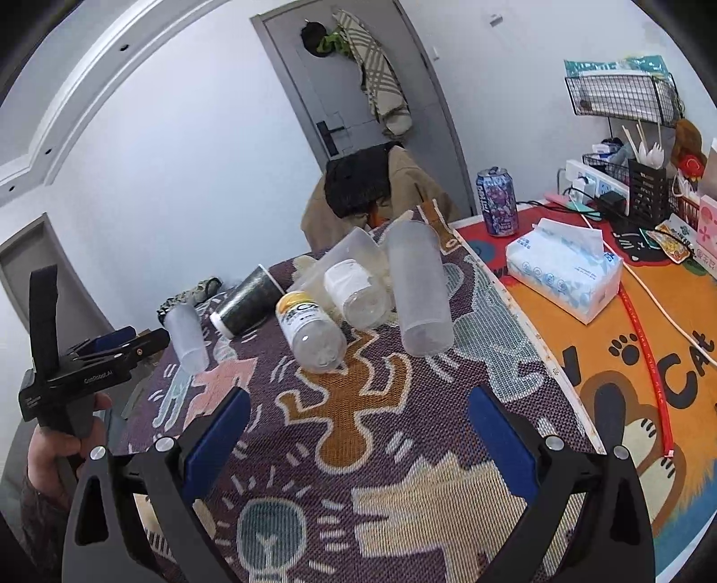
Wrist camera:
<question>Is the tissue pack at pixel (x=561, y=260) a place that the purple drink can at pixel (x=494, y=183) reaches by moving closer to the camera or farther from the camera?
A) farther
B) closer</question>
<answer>B)</answer>
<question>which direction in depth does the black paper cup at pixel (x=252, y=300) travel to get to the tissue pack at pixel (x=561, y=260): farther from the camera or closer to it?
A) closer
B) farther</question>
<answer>A)</answer>
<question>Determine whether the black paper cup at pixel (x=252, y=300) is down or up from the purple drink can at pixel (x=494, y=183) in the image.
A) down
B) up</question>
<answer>A)</answer>
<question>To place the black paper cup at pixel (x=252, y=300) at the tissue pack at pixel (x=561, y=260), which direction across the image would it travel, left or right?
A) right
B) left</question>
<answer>A)</answer>
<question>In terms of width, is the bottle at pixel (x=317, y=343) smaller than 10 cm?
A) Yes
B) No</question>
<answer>A)</answer>
